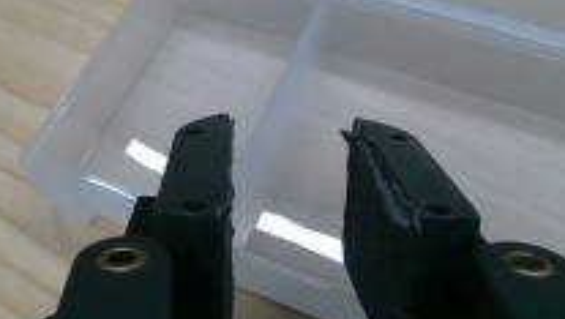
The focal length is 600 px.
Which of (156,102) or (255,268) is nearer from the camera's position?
(255,268)

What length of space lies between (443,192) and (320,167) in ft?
0.208

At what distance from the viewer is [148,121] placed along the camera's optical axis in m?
0.147

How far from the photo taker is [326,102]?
0.150 meters

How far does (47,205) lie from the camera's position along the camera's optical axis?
135 mm

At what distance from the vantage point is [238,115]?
0.484 ft

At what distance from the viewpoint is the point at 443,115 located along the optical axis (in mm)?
150

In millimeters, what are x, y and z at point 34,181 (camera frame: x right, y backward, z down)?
(-59, -138, 5)

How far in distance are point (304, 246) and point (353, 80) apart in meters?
0.048

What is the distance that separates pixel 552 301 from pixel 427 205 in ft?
0.058

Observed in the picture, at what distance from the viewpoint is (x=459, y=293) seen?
77 mm

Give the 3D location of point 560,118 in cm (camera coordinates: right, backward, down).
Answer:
(6.8, -15.0, -1.0)

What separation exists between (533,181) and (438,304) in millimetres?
75

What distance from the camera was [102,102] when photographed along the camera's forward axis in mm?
149

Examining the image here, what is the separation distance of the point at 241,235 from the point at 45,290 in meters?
0.044

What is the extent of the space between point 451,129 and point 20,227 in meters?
0.105

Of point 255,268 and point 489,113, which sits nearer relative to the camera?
point 255,268

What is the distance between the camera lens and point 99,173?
0.457 ft

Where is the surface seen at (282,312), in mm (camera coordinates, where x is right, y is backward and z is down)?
(0, -124, 32)

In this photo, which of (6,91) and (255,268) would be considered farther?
(6,91)

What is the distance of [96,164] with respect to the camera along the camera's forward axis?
0.140 m
